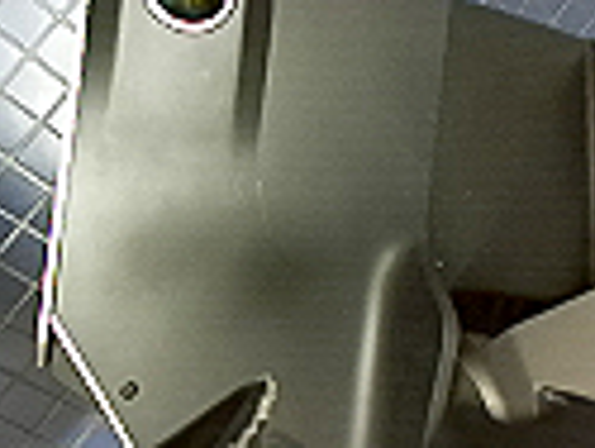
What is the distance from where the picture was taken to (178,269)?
0.812ft

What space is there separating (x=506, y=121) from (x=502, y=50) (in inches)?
2.54

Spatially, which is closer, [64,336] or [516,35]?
[64,336]

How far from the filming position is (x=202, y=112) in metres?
0.25

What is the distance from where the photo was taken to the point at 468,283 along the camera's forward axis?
0.33 metres

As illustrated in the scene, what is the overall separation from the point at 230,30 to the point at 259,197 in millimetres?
97

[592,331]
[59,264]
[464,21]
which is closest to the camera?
[592,331]

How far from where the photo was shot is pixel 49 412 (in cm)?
52.8

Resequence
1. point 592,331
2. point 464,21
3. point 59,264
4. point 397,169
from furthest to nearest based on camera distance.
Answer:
point 464,21 > point 397,169 > point 59,264 > point 592,331

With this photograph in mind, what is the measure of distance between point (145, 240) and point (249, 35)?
134 millimetres

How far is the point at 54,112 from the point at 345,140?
1.220ft

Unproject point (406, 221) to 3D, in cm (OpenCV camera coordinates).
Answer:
(7.5, -0.2, 28.7)

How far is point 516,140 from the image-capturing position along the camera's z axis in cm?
35.5

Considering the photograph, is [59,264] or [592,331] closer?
[592,331]

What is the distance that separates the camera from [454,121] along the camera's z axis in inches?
13.38

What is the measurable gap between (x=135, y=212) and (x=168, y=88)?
0.235ft

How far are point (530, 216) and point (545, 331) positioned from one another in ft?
0.55

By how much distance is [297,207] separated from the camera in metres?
0.27

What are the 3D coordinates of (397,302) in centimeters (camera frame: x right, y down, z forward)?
(6.5, 5.1, 27.1)

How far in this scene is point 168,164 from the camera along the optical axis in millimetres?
246

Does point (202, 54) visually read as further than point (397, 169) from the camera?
No

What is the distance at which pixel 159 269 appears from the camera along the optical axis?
245 mm

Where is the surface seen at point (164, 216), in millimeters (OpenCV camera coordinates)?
(-75, -4, 245)
